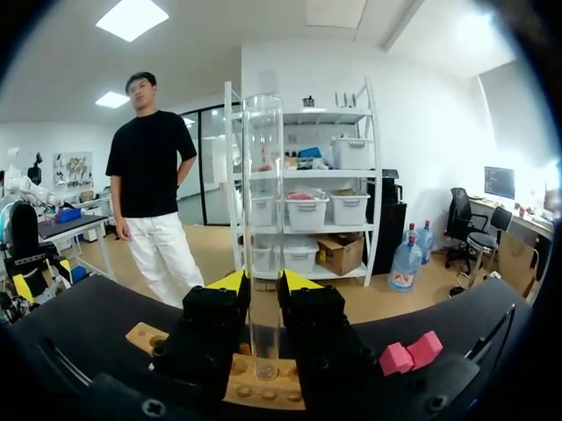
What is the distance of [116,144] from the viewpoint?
75.1cm

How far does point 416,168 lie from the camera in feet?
4.996

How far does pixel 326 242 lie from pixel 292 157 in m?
0.829

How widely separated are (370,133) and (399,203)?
714mm

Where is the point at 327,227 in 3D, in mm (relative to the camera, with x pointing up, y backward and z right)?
(-167, -1303, 413)

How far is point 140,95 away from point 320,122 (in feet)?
4.809

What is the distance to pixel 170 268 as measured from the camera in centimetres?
98.9

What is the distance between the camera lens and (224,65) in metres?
2.081

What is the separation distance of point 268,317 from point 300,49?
2320 mm

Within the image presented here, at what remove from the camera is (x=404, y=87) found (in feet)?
4.457

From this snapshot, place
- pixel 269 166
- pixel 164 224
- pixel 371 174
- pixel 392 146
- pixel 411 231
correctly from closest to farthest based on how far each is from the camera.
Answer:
1. pixel 269 166
2. pixel 164 224
3. pixel 371 174
4. pixel 411 231
5. pixel 392 146

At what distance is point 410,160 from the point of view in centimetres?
152.8

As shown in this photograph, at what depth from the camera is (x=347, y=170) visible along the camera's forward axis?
1235 mm

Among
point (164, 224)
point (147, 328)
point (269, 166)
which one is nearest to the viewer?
point (269, 166)

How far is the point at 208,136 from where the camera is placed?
10.509ft

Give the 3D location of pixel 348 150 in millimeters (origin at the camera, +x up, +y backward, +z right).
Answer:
(392, -1217, 561)

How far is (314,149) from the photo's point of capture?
5.072 ft

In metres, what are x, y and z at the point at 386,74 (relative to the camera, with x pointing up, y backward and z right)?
(1.461, -1.385, 1.309)

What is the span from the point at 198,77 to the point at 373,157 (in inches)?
109.41

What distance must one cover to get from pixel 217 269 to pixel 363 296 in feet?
4.859

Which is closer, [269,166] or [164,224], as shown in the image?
[269,166]

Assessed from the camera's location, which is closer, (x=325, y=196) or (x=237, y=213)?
(x=325, y=196)

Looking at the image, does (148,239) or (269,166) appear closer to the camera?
(269,166)
